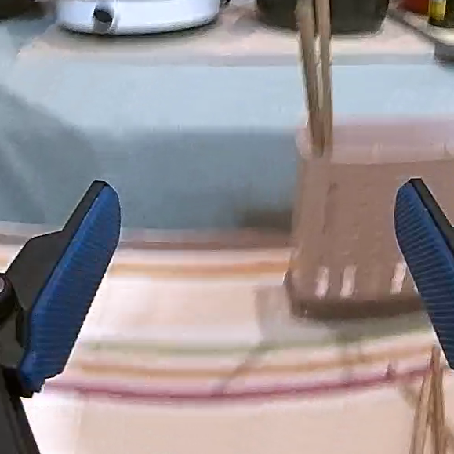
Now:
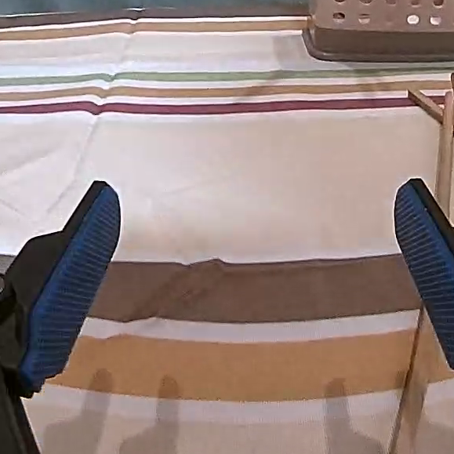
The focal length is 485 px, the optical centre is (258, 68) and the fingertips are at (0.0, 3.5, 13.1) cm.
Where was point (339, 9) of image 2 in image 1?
[322, 281]
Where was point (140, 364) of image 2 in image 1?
out of view
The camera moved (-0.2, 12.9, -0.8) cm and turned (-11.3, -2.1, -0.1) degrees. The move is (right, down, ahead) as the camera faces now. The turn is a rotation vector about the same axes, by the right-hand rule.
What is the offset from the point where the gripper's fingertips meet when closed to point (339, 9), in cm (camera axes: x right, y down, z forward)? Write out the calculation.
Same point in image 1: (322, 281)
Lens distortion: too large to triangulate
Estimated depth ≈ 34.7 cm
Right of the camera = (x - centre x) · depth / focal length = (339 - 258) · 34.7 / 485 = 5.8 cm
Down from the camera = (y - centre y) · depth / focal length = (9 - 68) · 34.7 / 485 = -4.2 cm
Offset = (right, down, depth) - fingertips = (5.8, -4.2, 34.7) - (0.0, 3.5, 13.1) = (5.8, -7.7, 21.6) cm
Would the fingertips close on that exact spot? no
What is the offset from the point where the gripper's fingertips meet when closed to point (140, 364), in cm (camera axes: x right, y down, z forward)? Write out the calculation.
Same point in image 1: out of view, so can't triangulate
Estimated depth ≈ 14.1 cm
Right of the camera ≈ -4.1 cm
Down from the camera ≈ 10.2 cm
Offset = (right, down, depth) - fingertips = (-4.1, 10.2, 14.1) - (0.0, 3.5, 13.1) = (-4.1, 6.7, 1.0) cm
Would the fingertips close on that exact spot? no
